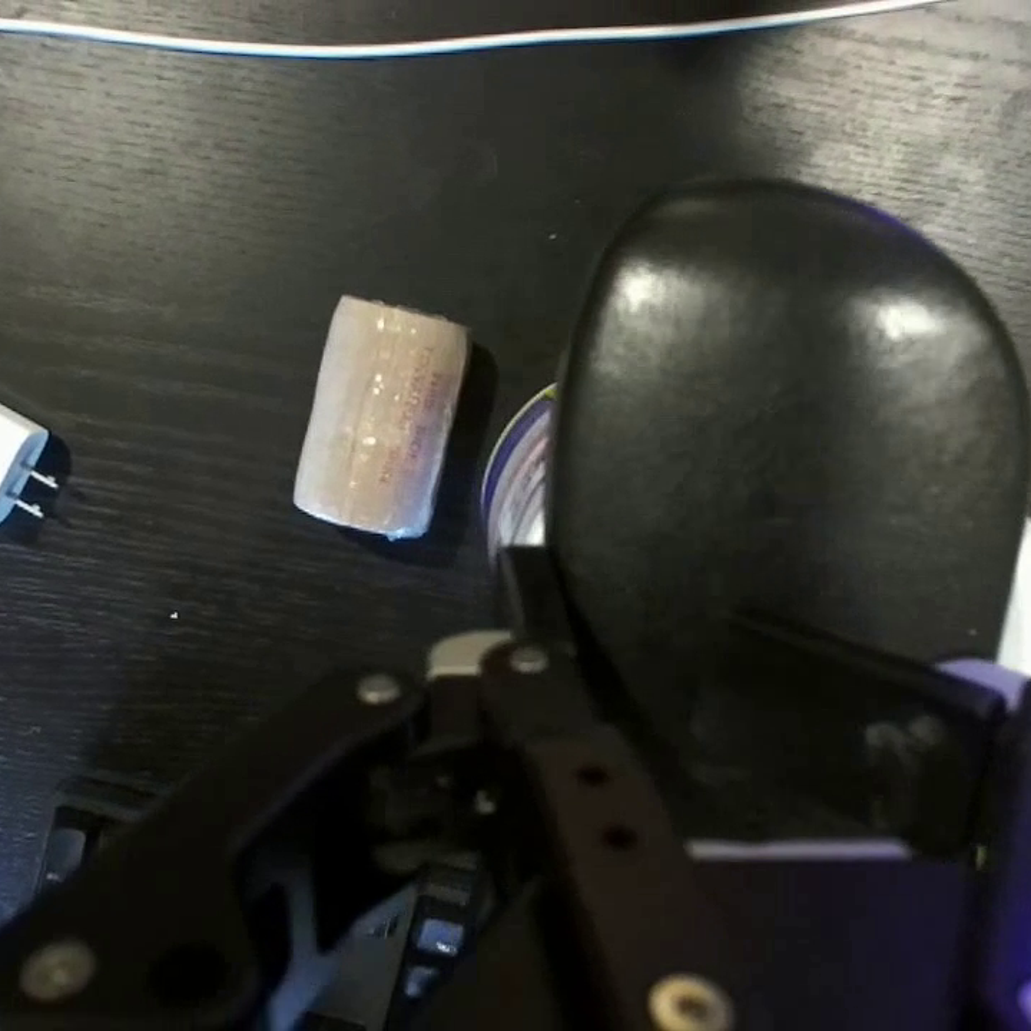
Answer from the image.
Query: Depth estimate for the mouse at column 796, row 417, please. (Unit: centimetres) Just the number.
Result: 14.9
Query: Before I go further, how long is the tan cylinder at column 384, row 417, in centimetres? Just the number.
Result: 7.7
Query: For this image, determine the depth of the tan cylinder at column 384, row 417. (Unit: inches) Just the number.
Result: 14.2
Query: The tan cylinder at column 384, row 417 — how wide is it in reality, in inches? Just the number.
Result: 2.0
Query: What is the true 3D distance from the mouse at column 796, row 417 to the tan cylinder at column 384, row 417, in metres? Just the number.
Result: 0.224
